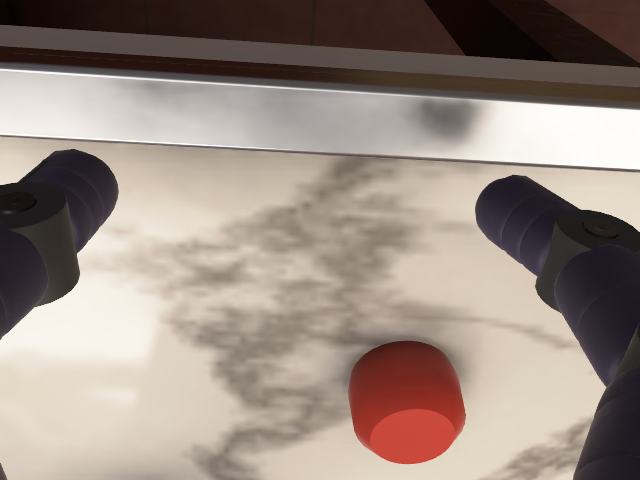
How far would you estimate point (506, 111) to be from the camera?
6.04 inches

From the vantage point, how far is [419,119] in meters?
0.154

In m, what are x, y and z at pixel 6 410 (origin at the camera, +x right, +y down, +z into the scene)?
(-0.117, 0.064, 0.225)

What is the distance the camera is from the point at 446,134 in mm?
156

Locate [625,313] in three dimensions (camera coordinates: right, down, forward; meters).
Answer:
(0.049, 0.012, 0.097)

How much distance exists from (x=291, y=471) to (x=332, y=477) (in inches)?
0.69

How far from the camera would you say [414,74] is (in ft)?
0.523

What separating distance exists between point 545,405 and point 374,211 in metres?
0.112

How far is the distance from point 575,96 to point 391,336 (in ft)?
0.321

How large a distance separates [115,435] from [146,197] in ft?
0.359

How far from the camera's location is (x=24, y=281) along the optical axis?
10.0 centimetres

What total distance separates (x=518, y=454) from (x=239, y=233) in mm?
152

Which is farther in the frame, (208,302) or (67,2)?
(67,2)

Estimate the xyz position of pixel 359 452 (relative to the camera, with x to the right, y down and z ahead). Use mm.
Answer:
(16, 86, 243)

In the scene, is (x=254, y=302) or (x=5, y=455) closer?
(x=254, y=302)

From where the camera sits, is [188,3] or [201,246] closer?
[201,246]

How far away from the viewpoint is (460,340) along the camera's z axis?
211 millimetres

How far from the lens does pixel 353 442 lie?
0.240 metres

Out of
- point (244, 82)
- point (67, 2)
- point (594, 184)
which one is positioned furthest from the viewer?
point (67, 2)

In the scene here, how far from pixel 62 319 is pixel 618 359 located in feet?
0.558

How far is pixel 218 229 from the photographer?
0.183 m

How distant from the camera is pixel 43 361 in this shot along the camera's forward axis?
21.1cm

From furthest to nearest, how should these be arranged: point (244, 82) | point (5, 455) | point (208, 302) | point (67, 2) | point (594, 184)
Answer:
point (67, 2) > point (5, 455) > point (208, 302) > point (594, 184) > point (244, 82)
